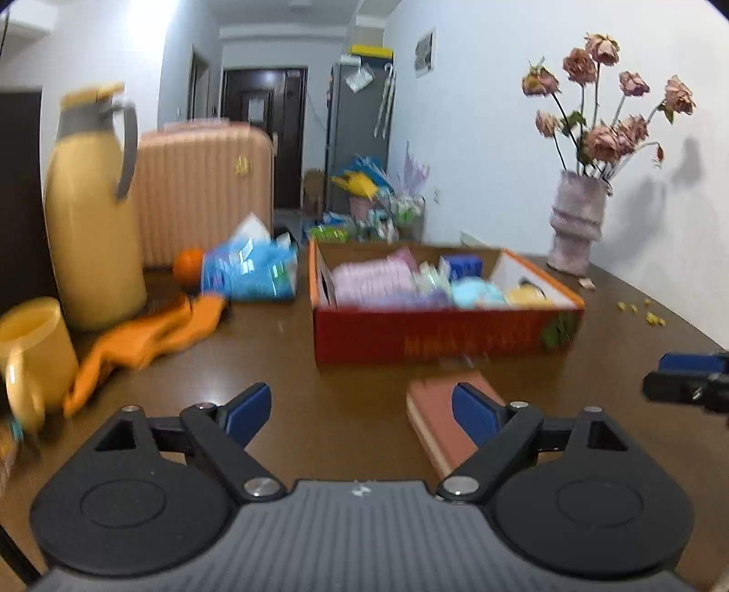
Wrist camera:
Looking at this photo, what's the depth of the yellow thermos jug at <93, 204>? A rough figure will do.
Approximately 30 cm.
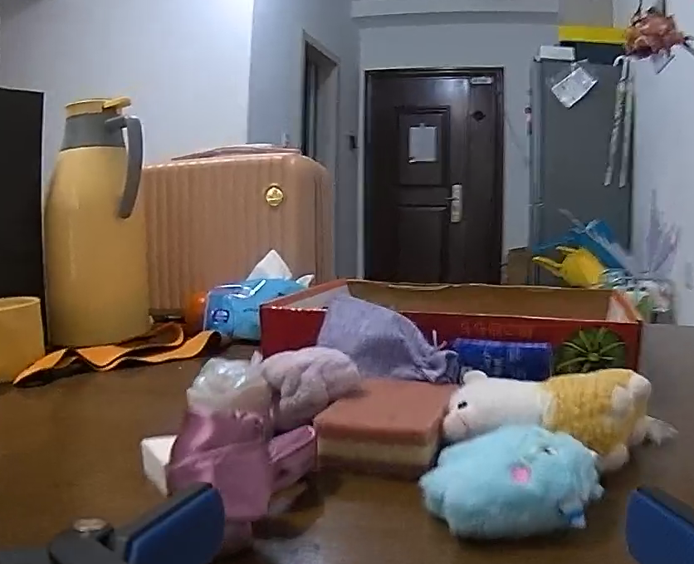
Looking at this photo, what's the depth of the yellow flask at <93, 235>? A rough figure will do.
Approximately 71 cm.
